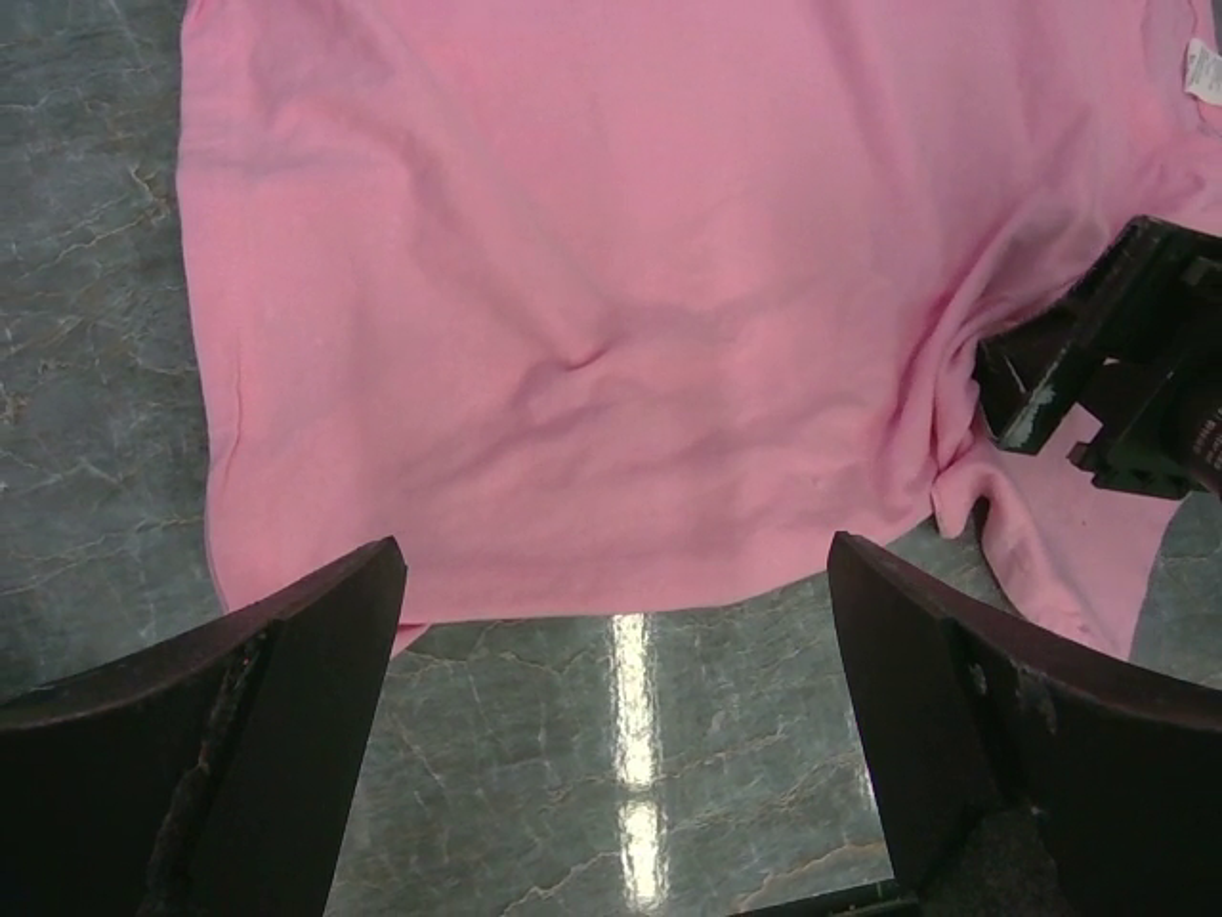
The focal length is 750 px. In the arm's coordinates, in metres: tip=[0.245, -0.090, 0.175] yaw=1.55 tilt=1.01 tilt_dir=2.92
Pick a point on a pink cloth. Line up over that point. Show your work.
Pink cloth: pixel (596, 300)
Where the gripper would land: (503, 547)
Gap right in the picture ≈ 0.039 m
Gap up in the picture ≈ 0.105 m
Picture right, in the arm's axes = (cos(yaw), sin(yaw)) = (cos(1.55), sin(1.55)) = (0.021, 1.000)
Picture up, in the arm's axes = (-sin(yaw), cos(yaw)) = (-1.000, 0.021)
Move = gap right × picture right + gap up × picture up = 0.039 × (0.021, 1.000) + 0.105 × (-1.000, 0.021) = (-0.104, 0.041) m
Target = tip + move = (0.245, -0.090) + (-0.104, 0.041) = (0.141, -0.049) m
Length of the move = √((-0.104)² + 0.041²) = 0.112 m
Already lined up (within 0.02 m)? 0.112 ≥ 0.02, so no
